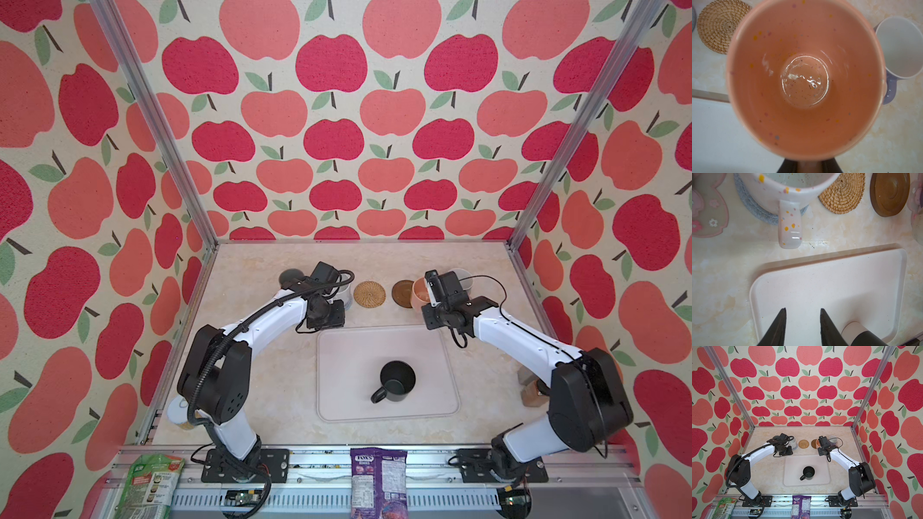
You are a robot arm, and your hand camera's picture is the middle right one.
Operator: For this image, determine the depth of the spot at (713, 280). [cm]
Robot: Approximately 13.4 centimetres
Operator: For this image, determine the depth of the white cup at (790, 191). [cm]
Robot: Approximately 6.1 centimetres
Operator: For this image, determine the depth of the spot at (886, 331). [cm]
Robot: Approximately 31.4 centimetres
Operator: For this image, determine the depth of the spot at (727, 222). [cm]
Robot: Approximately 12.8 centimetres
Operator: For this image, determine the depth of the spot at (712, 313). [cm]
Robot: Approximately 14.1 centimetres
